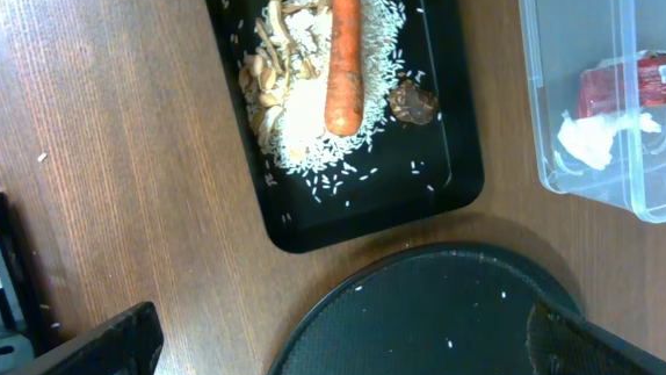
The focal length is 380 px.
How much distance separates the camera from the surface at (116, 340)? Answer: 7.9 centimetres
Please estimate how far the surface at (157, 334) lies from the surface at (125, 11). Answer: 27.1 centimetres
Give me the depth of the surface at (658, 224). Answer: 41.1 centimetres
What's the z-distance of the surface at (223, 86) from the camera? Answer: 30.1 centimetres
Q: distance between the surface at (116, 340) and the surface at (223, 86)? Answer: 25.2 centimetres
